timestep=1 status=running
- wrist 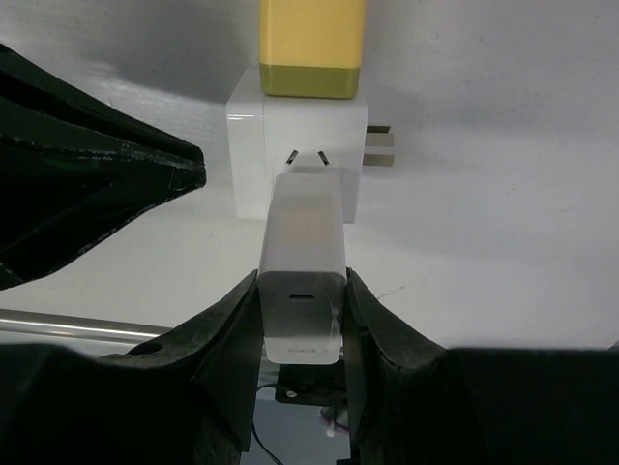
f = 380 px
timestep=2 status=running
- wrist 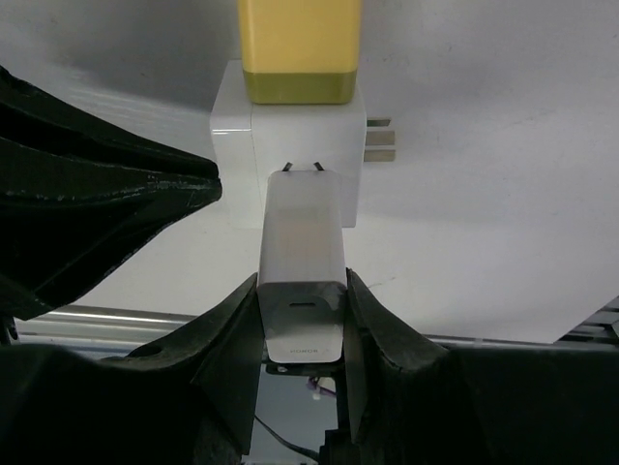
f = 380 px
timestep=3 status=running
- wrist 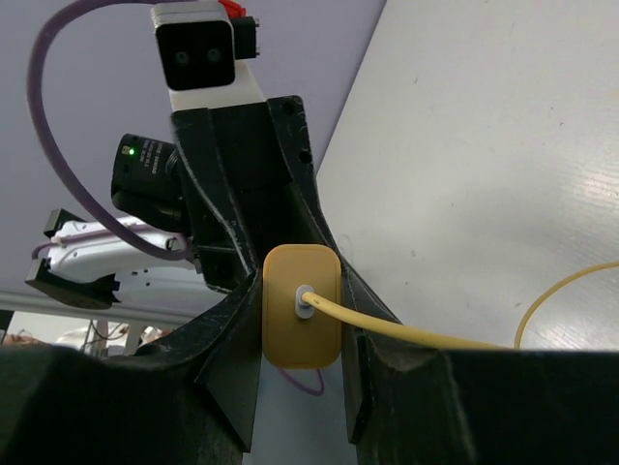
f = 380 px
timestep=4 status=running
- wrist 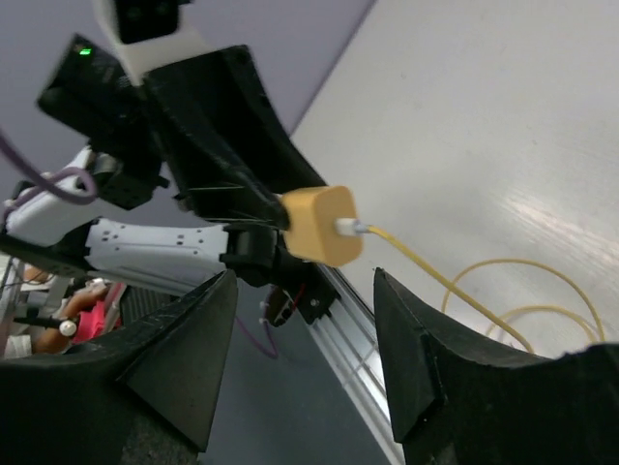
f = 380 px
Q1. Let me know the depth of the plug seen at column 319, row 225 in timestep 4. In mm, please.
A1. Depth: 195 mm.

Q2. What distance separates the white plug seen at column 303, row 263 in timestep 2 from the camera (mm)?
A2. Depth: 122 mm.

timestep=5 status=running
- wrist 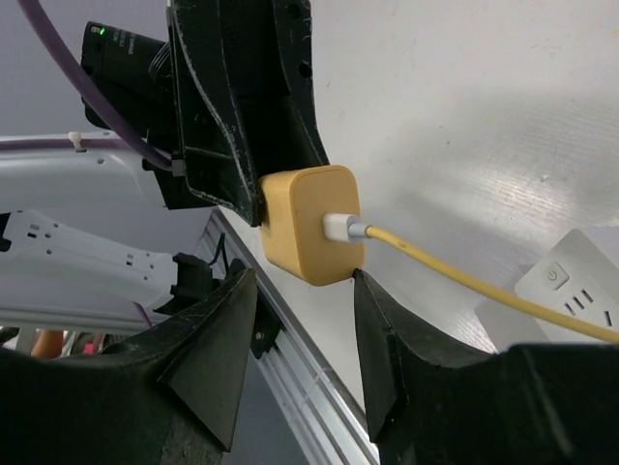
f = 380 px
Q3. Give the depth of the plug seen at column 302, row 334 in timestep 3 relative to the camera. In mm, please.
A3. Approximately 86 mm.

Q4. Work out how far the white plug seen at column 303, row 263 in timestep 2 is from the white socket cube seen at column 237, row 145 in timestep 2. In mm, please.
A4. ~49 mm

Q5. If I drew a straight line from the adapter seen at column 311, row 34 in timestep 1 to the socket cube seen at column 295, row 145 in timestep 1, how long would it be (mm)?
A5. About 43 mm.

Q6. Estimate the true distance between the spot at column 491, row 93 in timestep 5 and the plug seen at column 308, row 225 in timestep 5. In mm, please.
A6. Close to 316 mm.

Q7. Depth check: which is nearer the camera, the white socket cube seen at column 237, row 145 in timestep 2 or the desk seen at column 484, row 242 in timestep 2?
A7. The closer one is the white socket cube.

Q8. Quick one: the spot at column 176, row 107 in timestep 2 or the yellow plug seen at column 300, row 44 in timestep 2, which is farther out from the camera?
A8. The spot at column 176, row 107 in timestep 2, I'd say.

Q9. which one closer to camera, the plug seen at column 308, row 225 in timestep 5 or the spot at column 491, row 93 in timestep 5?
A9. The plug seen at column 308, row 225 in timestep 5, by the look of it.

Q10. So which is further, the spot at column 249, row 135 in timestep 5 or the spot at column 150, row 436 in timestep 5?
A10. The spot at column 249, row 135 in timestep 5 is the more distant one.

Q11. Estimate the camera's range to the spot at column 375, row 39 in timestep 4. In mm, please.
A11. It's about 706 mm away.

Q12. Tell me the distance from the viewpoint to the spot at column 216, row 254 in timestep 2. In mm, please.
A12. I'd estimate 269 mm.

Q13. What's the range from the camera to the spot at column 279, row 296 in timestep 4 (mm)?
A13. Estimated at 643 mm.

